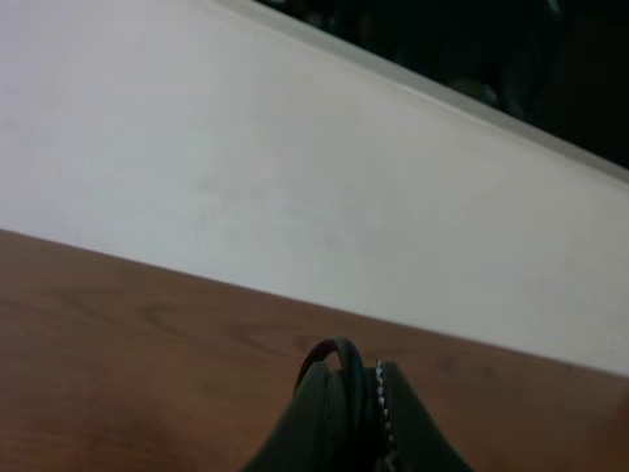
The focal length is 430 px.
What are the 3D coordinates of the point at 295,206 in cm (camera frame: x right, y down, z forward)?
(-2.5, -4.2, 60.8)

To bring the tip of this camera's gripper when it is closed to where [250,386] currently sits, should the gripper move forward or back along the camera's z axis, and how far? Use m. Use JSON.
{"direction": "forward", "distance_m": 0.406}

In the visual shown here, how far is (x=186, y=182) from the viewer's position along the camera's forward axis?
0.580 metres

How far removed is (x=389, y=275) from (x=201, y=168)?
1.068 ft

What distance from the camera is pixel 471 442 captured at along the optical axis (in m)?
0.542

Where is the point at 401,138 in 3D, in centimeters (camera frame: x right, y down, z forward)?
(12.0, -13.4, 57.5)

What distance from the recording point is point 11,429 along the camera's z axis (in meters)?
0.378

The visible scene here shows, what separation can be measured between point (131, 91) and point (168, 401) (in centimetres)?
35.3

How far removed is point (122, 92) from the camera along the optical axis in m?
0.522

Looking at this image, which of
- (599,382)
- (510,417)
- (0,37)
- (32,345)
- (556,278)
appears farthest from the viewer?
(599,382)

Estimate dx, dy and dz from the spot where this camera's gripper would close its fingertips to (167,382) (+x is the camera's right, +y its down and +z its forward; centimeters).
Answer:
(-16.4, 12.2, 37.4)

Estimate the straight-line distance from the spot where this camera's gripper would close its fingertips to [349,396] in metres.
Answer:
0.015

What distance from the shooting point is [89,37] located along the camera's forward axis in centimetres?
49.3

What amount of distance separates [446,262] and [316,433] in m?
0.648

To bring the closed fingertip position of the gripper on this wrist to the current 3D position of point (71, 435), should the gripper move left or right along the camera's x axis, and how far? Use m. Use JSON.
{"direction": "left", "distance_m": 0.218}

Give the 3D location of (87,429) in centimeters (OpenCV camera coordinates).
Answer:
(-20.1, 17.2, 39.8)

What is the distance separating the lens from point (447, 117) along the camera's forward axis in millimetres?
568

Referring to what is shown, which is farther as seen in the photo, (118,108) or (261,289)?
(261,289)

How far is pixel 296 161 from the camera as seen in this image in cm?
57.8

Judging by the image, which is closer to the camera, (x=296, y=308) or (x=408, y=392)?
(x=408, y=392)

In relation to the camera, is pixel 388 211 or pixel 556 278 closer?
pixel 388 211

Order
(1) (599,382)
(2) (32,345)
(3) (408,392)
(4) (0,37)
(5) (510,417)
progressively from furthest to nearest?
(1) (599,382)
(5) (510,417)
(4) (0,37)
(2) (32,345)
(3) (408,392)

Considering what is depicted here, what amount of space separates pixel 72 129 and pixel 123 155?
6.1 centimetres

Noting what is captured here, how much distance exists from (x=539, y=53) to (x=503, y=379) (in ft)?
1.774

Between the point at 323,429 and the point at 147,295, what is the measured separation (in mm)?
552

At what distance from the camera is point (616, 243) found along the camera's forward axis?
690 mm

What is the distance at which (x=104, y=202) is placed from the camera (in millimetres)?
583
